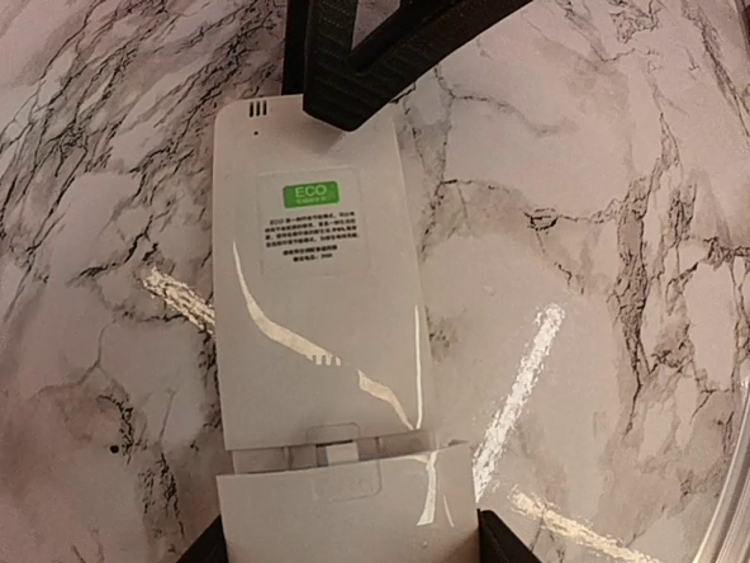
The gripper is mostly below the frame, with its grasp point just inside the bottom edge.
### distance left right from fingers to the small label at (323, 193)?
Left by 0.9cm.

### In the image seen by the wrist camera, must the arm shift upward or downward to aim at the small label at (323, 193)?
Up.

### How far ahead, along the approach direction, is the small label at (323, 193) from the gripper fingers?
Roughly 5.3cm.

